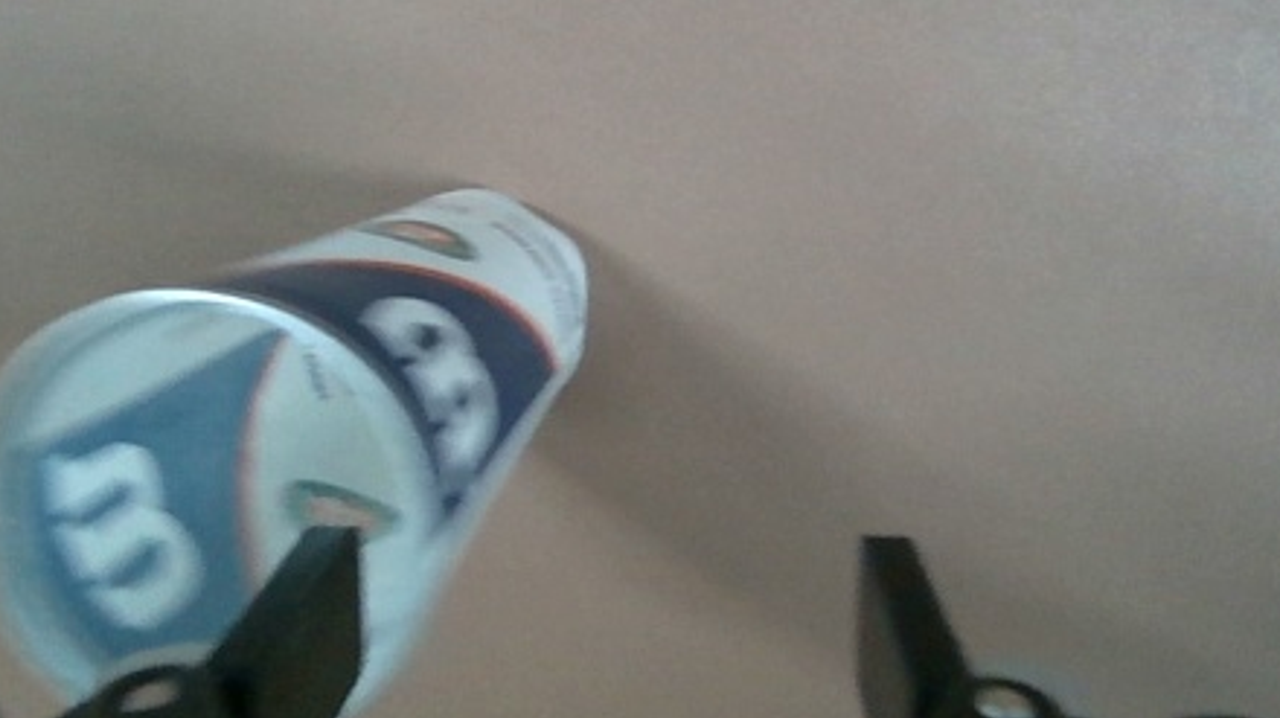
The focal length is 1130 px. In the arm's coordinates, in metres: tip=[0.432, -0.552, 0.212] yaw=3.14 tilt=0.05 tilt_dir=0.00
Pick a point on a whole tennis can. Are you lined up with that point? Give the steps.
Whole tennis can: at (365, 373)
Spot straight below the gripper: (684, 322)
Offset right in the image ≈ -0.047 m
Offset up in the image ≈ 0.029 m (measured parallel to the ground, though from here the point appears below the landing spot)
Image right, in the arm's axes = (cos(yaw), sin(yaw)) = (cos(3.14), sin(3.14)) = (-1.000, 0.002)
Image up, in the arm's axes = (-sin(yaw), cos(yaw)) = (-0.002, -1.000)
Move = offset right × image right + offset up × image up = -0.047 × (-1.000, 0.002) + 0.029 × (-0.002, -1.000) = (0.047, -0.029) m
Goal = tip + move = (0.432, -0.552) + (0.047, -0.029) = (0.479, -0.581) m
Length of the move = √(0.047² + (-0.029)²) = 0.055 m
Lined up (within 0.02 m)? 0.055 ≥ 0.02, so no
